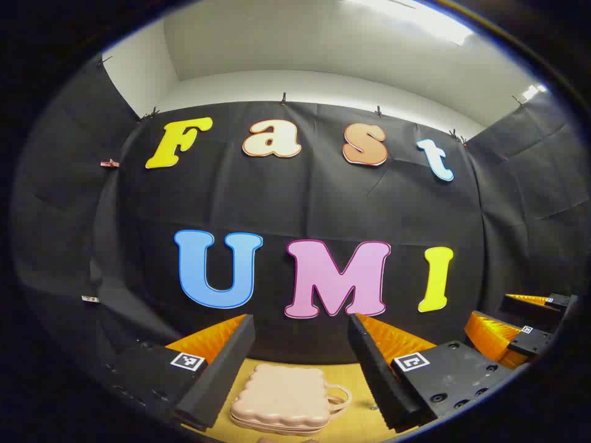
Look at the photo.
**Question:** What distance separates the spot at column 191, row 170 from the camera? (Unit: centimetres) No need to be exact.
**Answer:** 68 cm

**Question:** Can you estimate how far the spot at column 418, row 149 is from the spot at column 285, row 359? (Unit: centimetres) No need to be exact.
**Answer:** 122 cm

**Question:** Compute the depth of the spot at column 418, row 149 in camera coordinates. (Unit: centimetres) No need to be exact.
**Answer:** 76 cm

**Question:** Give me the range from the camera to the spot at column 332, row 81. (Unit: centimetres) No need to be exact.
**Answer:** 121 cm

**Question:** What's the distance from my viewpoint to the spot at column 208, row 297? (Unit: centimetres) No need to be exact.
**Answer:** 60 cm

